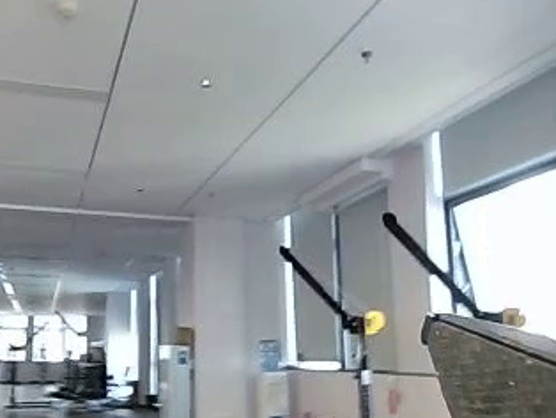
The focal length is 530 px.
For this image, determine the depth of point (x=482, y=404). Approximately 3.5 inches.
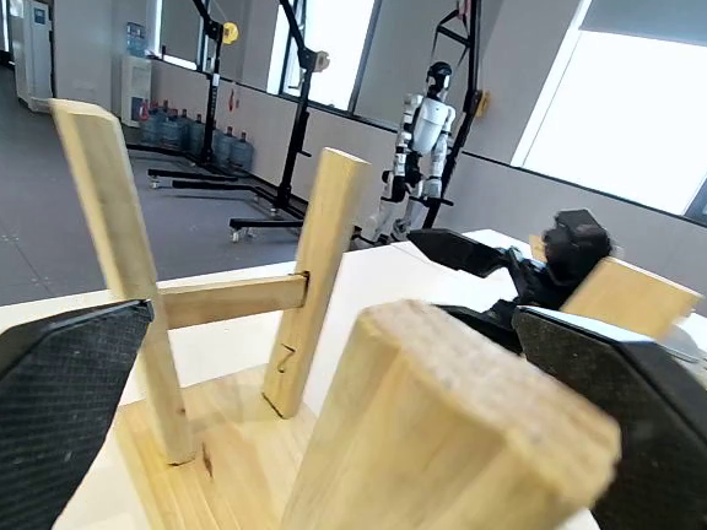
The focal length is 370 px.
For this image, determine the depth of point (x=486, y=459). Approximately 3.0 inches.
